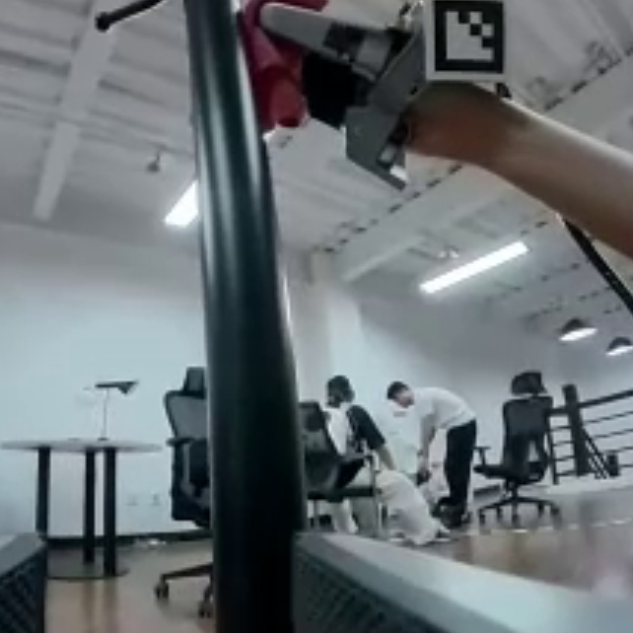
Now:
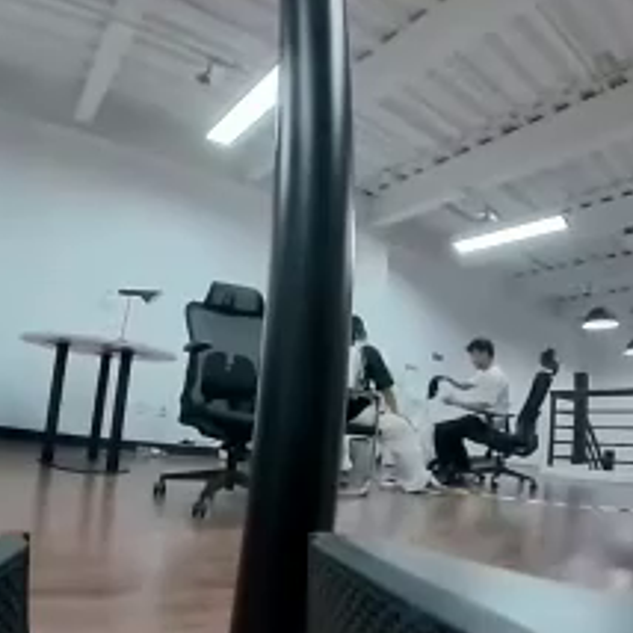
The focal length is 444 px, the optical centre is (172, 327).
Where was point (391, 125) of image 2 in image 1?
[341, 184]
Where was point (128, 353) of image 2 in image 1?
[112, 450]
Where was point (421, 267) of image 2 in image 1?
[392, 312]
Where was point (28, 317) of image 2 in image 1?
[5, 426]
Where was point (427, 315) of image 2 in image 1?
[406, 356]
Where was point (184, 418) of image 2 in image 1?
[178, 513]
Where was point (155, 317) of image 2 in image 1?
[135, 409]
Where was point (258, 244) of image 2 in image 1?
hidden
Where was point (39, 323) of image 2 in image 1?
[18, 431]
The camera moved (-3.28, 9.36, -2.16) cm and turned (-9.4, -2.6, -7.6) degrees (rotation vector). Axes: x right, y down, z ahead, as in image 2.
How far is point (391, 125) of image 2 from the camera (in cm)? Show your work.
Same point in image 1: (341, 184)
Lens distortion: too large to triangulate
Depth by eye ~ 341.2 cm
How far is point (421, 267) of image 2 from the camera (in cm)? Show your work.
Same point in image 1: (392, 312)
Lens distortion: too large to triangulate
Depth by eye ~ 486.7 cm
